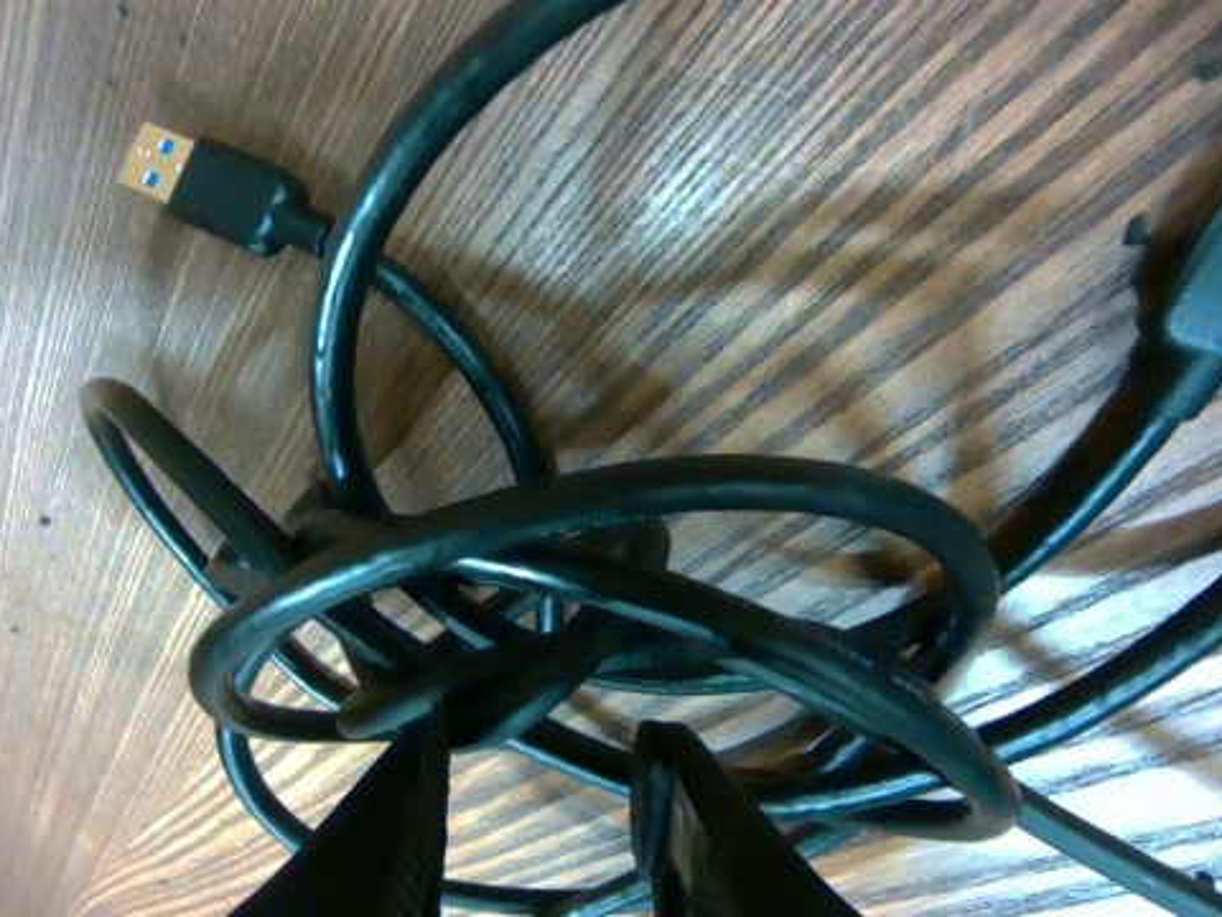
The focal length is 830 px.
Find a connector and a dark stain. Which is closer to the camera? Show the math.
Connector: pixel (230, 192), depth ≈ 13.8 cm
Dark stain: pixel (1207, 72), depth ≈ 8.3 cm
Compare the depths: 8.3 < 13.8
Closer: dark stain
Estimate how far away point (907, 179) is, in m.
0.100
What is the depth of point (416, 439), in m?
0.157
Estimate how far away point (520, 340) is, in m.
0.136
